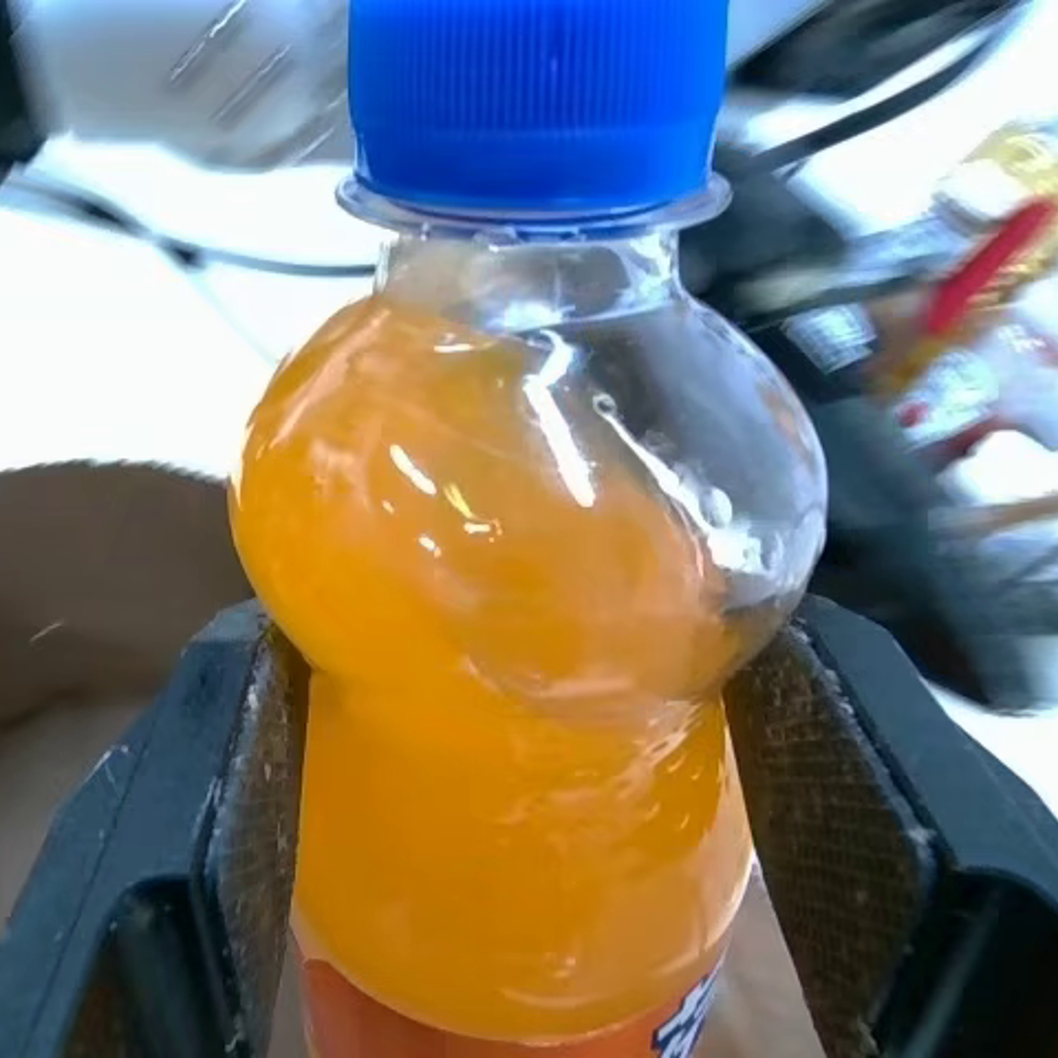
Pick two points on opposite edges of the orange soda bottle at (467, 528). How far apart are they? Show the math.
Actual span: about 5.3 cm
Opposite edges: (234, 528), (823, 528)
Span in the image = 823 - 234 = 589 px
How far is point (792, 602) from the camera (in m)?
0.077
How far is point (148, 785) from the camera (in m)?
0.066
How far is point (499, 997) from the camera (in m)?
0.090
